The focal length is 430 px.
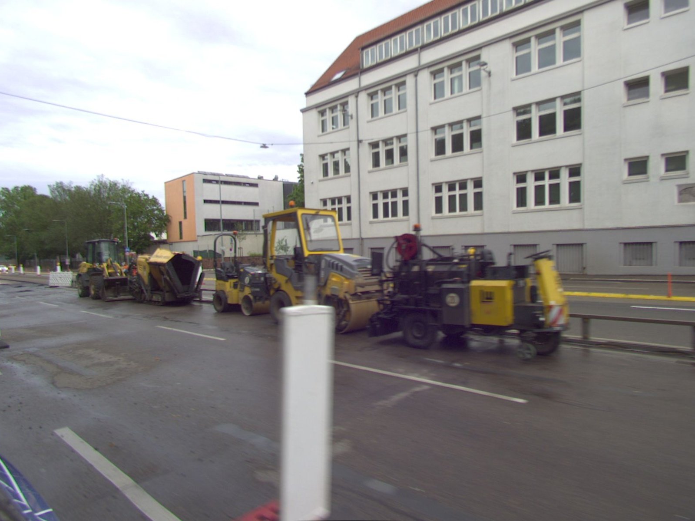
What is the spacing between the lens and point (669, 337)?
24.7ft

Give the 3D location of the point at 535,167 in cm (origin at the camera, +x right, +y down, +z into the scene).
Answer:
(1073, -515, 2458)

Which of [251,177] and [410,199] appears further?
[251,177]

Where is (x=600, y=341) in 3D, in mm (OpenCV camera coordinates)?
(4187, 1304, 7127)

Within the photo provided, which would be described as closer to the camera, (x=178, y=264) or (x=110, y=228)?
(x=178, y=264)

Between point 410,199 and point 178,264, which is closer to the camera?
point 178,264

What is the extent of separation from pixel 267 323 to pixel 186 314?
3.55m

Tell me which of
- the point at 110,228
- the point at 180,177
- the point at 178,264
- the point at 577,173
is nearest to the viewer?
the point at 178,264

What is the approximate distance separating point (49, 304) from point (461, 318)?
56.2 feet

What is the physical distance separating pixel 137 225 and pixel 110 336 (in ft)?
220

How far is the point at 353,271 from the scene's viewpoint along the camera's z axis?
872 centimetres

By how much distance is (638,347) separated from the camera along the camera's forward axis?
6779 millimetres

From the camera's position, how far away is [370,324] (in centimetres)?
782

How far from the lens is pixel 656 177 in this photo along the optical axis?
67.7 feet

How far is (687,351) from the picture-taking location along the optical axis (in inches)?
249

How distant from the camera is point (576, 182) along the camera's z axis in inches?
978

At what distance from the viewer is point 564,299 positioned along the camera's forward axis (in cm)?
626

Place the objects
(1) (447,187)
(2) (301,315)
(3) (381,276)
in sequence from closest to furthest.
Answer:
(3) (381,276)
(2) (301,315)
(1) (447,187)

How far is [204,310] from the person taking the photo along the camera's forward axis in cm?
1364

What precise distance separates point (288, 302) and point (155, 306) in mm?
7398

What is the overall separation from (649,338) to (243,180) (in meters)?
69.7

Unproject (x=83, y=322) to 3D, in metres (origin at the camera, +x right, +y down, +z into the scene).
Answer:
(-6.90, 1.58, 11.40)

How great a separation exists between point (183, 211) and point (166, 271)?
59030 millimetres
